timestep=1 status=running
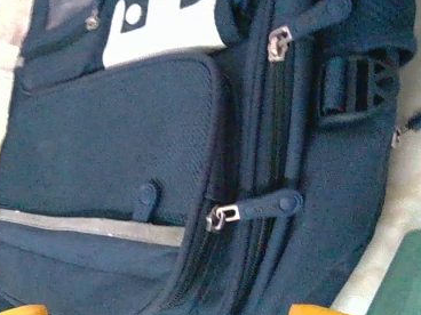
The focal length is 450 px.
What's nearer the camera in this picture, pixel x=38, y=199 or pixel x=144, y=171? Pixel x=144, y=171, I think.
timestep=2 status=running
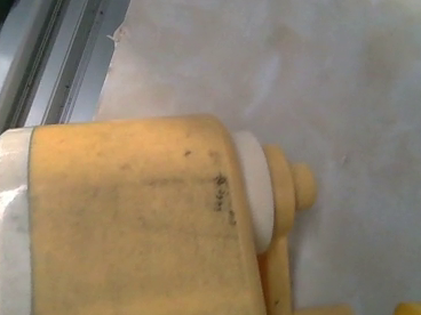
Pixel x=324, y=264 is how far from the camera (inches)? 5.9 inches, roughly.
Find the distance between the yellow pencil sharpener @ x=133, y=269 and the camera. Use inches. Roughly 3.7 inches.
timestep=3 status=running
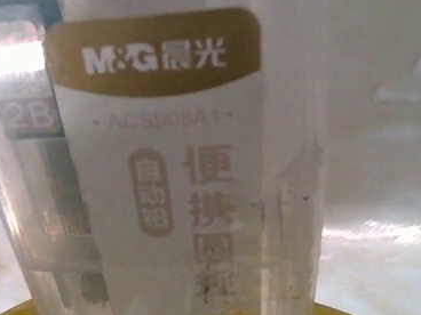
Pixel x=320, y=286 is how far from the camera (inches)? Pixel x=320, y=286 sits about 5.3 inches away.
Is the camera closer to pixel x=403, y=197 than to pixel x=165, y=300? no
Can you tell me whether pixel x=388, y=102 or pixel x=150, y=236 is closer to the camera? Pixel x=150, y=236 sits closer.
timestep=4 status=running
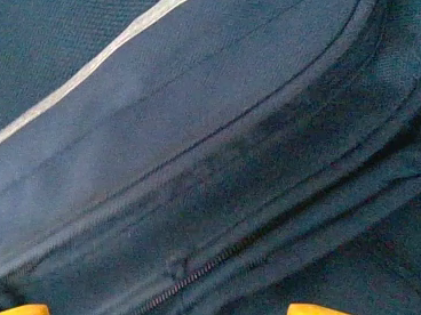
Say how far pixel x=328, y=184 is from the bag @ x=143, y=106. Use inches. Estimated: 2.5 inches.
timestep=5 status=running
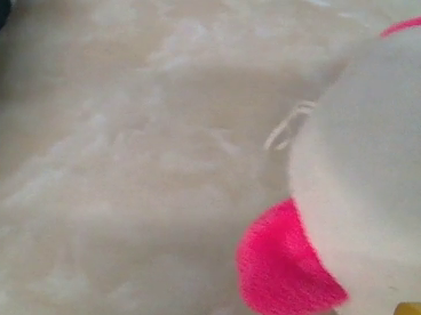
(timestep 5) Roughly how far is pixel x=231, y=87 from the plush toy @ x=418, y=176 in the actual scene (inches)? Just about 5.0 inches.
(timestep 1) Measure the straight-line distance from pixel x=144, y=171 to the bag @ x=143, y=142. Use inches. I'd say 0.7 inches.
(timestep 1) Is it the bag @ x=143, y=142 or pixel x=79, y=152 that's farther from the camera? Pixel x=79, y=152 is farther.
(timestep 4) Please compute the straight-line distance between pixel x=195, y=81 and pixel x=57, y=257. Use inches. Roughly 3.2 inches.
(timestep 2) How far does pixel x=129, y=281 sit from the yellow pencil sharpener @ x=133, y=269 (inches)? Around 0.1 inches, point to point.
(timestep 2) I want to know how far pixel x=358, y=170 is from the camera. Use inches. Estimated at 6.4 inches.
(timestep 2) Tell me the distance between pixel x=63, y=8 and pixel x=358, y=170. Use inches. Around 4.9 inches, point to point.
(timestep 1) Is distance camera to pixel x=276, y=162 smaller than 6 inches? no
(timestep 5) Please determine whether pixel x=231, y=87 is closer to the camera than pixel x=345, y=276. no
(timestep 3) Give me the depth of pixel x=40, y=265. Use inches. Close to 2.8 inches.
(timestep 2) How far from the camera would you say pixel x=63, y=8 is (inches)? 6.6 inches.
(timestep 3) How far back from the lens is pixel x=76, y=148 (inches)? It's roughly 2.4 inches from the lens.
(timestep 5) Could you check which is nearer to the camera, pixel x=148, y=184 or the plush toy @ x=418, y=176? That's the plush toy @ x=418, y=176.
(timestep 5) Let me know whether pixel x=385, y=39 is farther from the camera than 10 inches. no
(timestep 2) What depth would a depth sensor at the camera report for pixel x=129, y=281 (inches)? Its depth is about 3.7 inches.
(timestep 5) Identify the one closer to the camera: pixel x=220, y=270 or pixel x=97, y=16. Pretty sure it's pixel x=220, y=270.
